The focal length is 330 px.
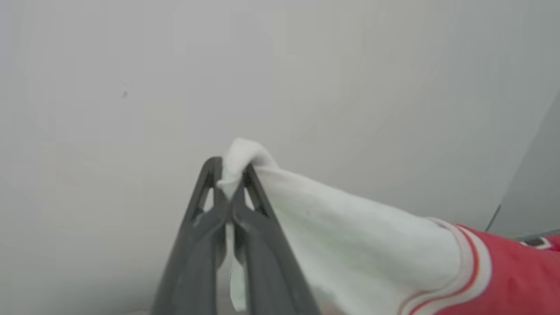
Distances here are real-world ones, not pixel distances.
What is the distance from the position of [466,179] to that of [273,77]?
0.44 metres

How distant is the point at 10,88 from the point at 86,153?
0.438ft

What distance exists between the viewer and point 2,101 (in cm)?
38.4

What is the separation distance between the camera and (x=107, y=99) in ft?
1.37

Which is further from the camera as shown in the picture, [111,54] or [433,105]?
[433,105]

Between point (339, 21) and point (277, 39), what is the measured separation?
0.09 metres

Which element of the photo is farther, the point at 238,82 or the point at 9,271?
the point at 9,271

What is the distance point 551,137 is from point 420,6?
1.320 feet

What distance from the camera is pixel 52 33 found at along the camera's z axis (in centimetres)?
35.4

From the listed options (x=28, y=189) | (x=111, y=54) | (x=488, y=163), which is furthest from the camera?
(x=488, y=163)

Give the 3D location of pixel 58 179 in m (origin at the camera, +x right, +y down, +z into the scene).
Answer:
(-0.337, 0.038, 0.471)

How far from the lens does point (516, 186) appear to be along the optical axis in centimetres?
72.8

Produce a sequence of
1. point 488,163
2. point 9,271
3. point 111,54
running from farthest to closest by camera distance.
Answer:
point 488,163
point 9,271
point 111,54

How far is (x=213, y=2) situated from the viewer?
1.272 feet

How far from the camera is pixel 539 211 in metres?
0.80

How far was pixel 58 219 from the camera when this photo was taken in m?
0.51

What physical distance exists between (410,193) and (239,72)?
1.341 feet

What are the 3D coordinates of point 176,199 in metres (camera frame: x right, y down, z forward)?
(-0.170, 0.071, 0.544)

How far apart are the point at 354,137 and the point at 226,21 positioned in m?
0.28

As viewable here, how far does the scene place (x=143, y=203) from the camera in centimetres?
53.3

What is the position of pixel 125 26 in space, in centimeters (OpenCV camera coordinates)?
(-18.8, -16.0, 37.3)

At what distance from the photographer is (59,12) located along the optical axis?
1.129 ft

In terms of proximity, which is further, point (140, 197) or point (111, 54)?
point (140, 197)
